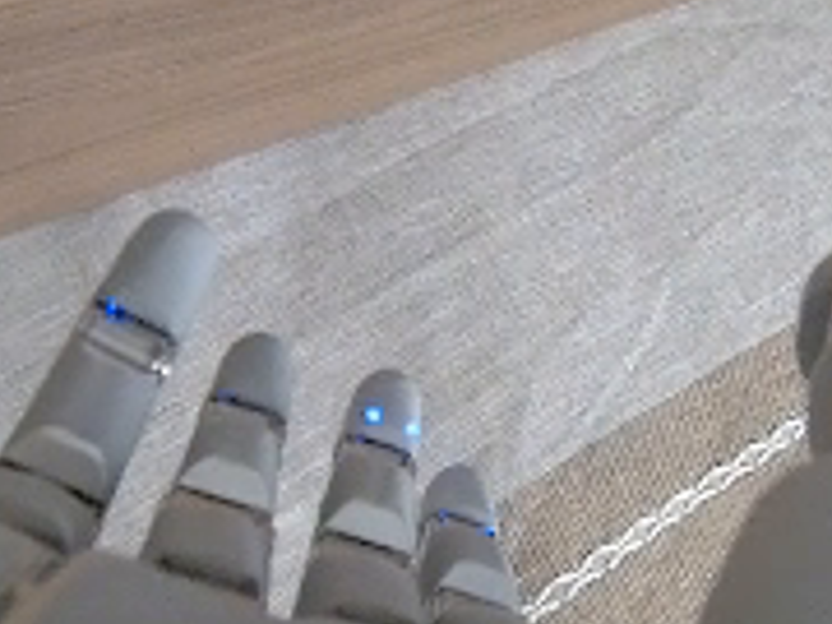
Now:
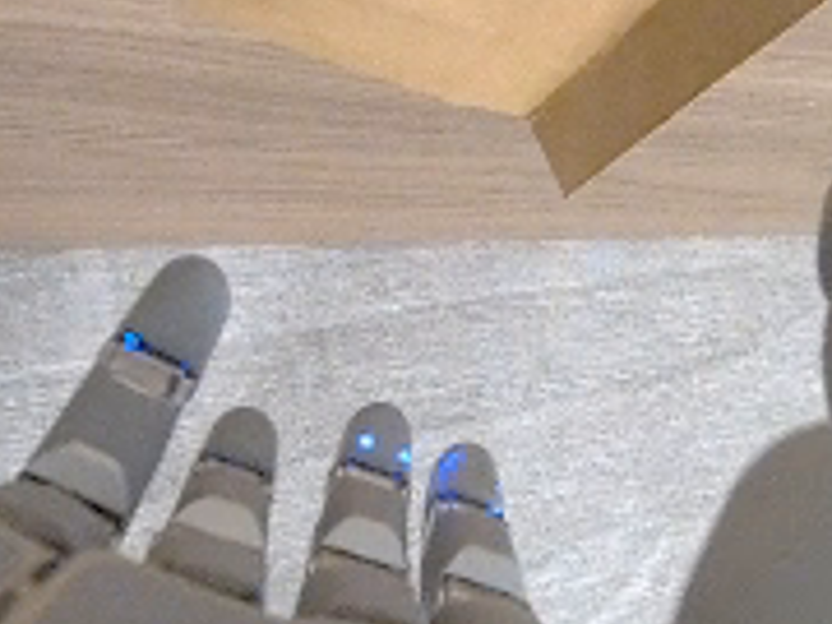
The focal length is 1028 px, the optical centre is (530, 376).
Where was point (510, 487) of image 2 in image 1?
[526, 276]
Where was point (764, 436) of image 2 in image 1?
[727, 169]
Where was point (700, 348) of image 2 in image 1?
[651, 114]
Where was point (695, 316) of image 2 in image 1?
[640, 89]
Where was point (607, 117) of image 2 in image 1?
out of view
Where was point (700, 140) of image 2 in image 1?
out of view
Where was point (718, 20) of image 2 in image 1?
out of view
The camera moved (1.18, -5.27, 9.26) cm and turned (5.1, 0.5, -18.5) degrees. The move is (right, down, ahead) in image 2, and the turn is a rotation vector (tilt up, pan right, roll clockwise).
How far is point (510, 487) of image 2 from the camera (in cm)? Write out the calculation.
In image 1: (526, 276)
Lens distortion: small, but non-square pixels can throw off triangulation
Estimated depth ≈ 51.7 cm
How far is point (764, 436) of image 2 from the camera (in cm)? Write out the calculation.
In image 1: (727, 169)
Lens distortion: small, but non-square pixels can throw off triangulation
Estimated depth ≈ 59.9 cm
